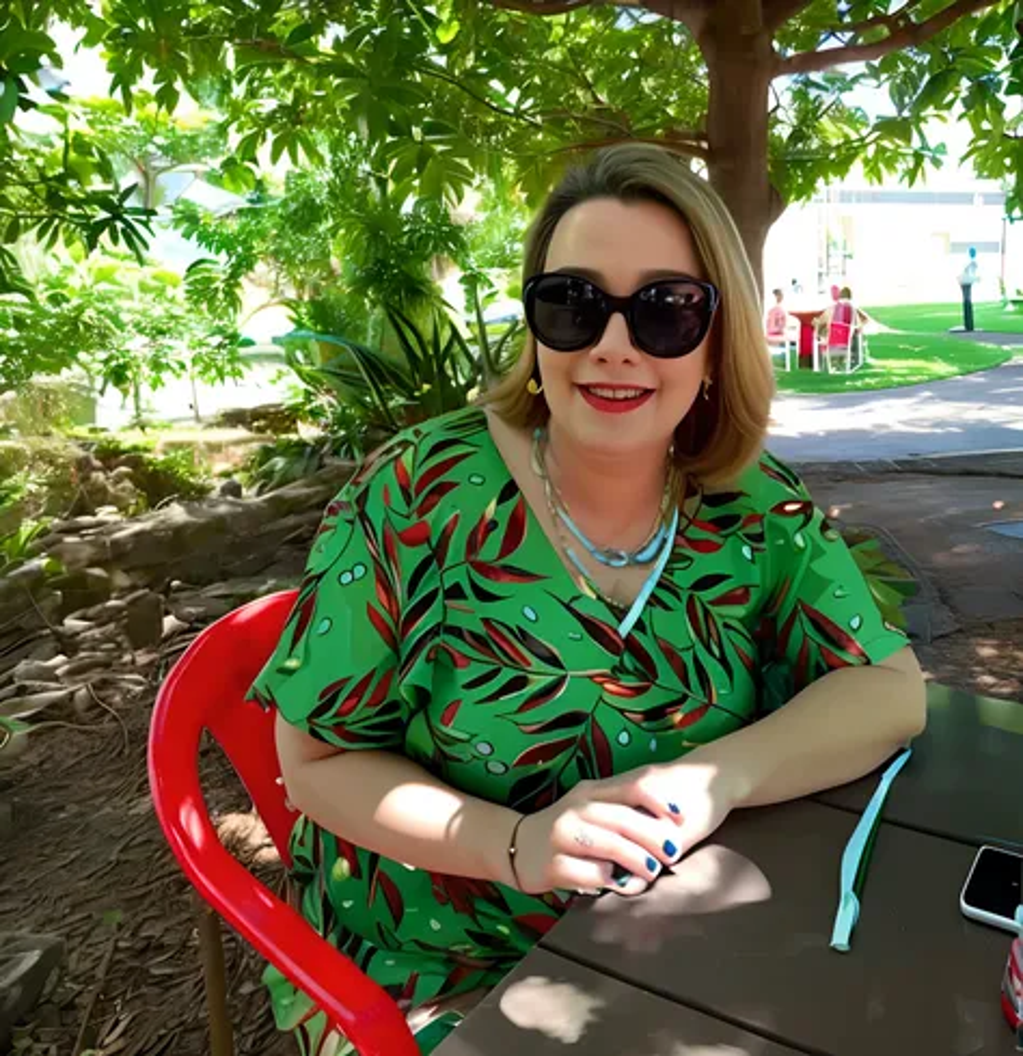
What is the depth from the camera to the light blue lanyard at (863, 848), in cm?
100.8
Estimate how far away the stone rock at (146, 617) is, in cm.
386.7
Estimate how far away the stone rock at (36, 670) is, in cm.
353.5
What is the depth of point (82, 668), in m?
3.627
